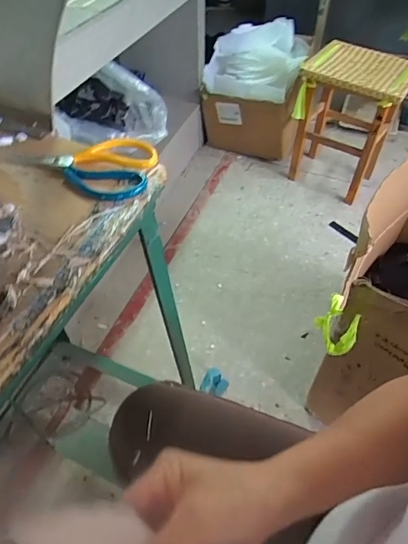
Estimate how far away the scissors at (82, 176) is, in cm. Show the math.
Edges: (19, 165), (146, 142)
Real size across the view ≈ 16.4 cm
Size in the image = sqrt((146 - 19)^2 + (165 - 142)^2) = 129 px
Focal length ≈ 420 px
Depth = focal length * real size / size in the image = 420 * 16.4 / 129 = 53.4 cm
